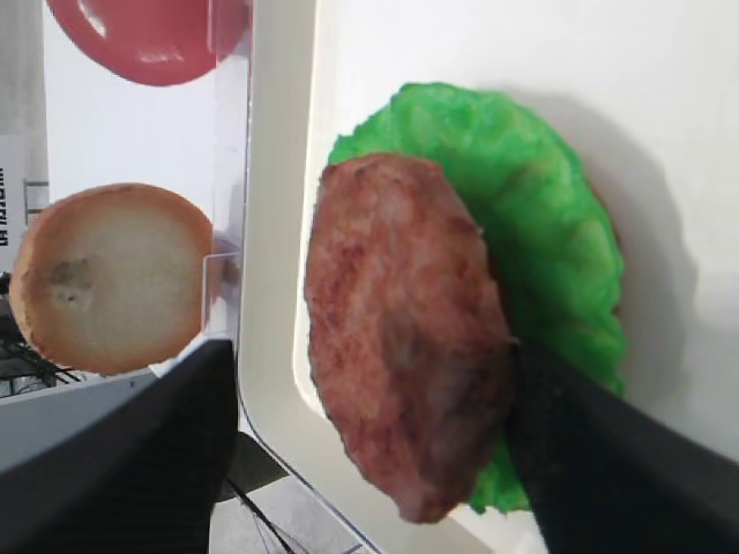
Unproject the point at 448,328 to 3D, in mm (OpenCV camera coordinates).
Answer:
(15, 14, 114)

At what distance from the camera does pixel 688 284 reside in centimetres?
13.3

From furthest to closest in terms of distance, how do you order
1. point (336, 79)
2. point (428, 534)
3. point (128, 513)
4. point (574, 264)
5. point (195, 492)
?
point (336, 79) > point (428, 534) > point (574, 264) > point (195, 492) > point (128, 513)

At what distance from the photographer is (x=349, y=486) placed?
225 millimetres

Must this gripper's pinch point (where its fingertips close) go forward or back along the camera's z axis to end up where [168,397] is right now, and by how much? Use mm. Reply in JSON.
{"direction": "back", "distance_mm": 31}

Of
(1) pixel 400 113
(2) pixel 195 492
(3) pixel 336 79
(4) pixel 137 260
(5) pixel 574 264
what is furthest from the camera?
(4) pixel 137 260

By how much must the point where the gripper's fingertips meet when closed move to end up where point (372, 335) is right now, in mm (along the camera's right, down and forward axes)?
(0, -7, 8)

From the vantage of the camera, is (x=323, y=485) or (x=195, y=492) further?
(x=323, y=485)

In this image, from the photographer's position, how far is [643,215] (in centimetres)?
13.9

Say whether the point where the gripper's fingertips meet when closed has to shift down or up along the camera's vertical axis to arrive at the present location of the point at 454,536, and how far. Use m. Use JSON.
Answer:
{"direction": "down", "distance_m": 0.071}

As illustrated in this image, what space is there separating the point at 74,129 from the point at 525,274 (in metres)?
0.54

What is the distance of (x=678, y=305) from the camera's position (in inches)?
5.32

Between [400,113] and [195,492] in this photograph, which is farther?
[400,113]

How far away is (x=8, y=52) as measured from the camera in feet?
16.06

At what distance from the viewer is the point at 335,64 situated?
0.22 m

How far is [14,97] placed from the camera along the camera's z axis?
16.599 ft

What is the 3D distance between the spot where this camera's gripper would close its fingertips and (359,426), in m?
0.02

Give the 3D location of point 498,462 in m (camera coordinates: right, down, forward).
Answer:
(0.033, 0.053, 0.148)

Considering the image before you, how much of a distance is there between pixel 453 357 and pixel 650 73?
0.08 metres

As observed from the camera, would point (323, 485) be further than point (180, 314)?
No

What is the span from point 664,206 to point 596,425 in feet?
0.24

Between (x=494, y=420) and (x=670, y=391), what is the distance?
52 mm

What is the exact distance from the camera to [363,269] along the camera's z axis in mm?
133

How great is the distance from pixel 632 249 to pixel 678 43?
49mm

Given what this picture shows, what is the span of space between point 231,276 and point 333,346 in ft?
0.47

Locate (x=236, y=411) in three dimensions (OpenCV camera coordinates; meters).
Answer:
(-0.029, 0.033, 0.121)

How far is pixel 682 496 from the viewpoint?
2.49 inches
